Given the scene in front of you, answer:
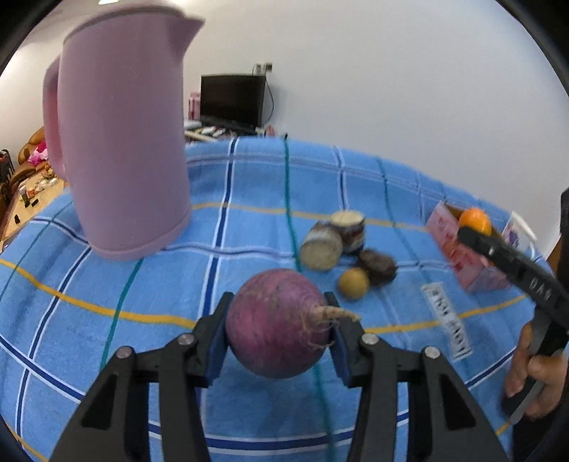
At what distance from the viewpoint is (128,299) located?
0.14m

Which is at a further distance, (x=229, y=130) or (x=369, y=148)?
(x=229, y=130)

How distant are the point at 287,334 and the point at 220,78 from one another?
2.05 m

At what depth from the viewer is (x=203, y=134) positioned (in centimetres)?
160.5

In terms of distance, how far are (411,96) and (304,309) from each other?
143.0cm

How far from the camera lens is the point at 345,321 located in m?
0.09

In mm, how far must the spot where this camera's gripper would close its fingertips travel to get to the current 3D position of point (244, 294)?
42

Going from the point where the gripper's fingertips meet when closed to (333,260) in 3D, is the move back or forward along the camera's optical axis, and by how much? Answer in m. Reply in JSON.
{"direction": "forward", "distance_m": 0.060}

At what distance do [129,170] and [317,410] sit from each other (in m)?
0.22

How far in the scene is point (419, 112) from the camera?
35.77 inches

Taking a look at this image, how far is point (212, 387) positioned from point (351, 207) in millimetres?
266

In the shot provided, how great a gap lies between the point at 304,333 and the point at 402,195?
1.042 feet

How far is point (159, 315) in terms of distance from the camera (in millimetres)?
137

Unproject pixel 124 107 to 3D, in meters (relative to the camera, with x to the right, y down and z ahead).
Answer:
(-0.110, -0.097, 0.103)

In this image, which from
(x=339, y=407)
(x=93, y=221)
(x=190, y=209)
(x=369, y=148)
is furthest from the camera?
(x=369, y=148)

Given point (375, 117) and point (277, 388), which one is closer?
point (277, 388)

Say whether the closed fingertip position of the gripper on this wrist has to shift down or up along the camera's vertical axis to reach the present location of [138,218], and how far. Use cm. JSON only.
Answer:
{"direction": "up", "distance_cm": 5.6}

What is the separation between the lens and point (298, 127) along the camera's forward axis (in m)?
1.46

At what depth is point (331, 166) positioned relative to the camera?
11.58 inches

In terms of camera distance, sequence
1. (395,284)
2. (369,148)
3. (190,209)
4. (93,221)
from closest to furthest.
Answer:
1. (93,221)
2. (395,284)
3. (190,209)
4. (369,148)

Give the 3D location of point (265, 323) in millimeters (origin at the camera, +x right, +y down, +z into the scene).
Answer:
(-5, 32, 81)

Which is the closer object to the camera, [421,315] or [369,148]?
[421,315]

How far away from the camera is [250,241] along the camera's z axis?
21.6cm

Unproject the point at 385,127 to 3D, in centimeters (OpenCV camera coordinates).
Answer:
(66.6, -72.1, 109.6)

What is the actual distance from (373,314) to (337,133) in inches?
56.60

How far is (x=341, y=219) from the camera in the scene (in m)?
0.21

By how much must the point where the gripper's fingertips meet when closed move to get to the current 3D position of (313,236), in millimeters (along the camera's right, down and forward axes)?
(31, -40, 56)
